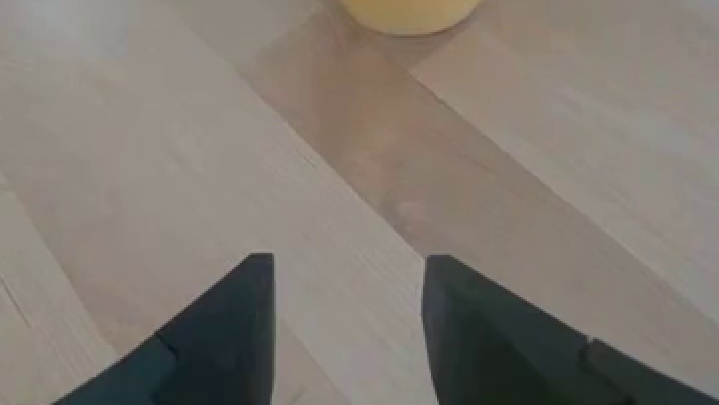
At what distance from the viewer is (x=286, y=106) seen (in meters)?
0.238

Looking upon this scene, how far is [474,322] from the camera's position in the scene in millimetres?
84

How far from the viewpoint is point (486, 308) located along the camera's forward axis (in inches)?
3.40

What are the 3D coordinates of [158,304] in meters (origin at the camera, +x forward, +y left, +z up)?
(0.200, 0.063, -0.032)

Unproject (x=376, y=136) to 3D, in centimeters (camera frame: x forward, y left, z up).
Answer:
(23.0, -0.5, 2.3)

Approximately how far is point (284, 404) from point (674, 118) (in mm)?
159

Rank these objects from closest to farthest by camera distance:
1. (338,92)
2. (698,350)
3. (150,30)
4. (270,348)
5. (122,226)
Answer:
(270,348) → (698,350) → (122,226) → (338,92) → (150,30)

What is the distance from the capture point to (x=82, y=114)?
240 mm

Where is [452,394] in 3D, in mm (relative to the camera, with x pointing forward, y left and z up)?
(94, -13, -27)

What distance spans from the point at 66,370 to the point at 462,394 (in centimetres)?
14.5

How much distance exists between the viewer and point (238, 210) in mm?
216

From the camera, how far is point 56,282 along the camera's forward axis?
20.4 cm

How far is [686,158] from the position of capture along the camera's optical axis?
0.221m

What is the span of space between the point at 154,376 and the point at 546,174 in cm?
17.7

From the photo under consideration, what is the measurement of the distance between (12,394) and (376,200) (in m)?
0.128

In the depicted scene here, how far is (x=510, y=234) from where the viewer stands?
0.686 ft

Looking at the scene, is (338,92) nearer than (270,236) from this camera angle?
No

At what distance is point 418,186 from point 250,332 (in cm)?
14.4

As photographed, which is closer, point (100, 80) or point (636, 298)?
point (636, 298)

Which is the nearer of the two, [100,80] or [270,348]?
[270,348]

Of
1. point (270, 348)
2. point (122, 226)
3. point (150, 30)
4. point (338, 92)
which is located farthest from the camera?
point (150, 30)

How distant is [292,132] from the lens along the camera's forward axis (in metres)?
0.232

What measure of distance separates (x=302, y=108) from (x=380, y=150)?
0.111 ft
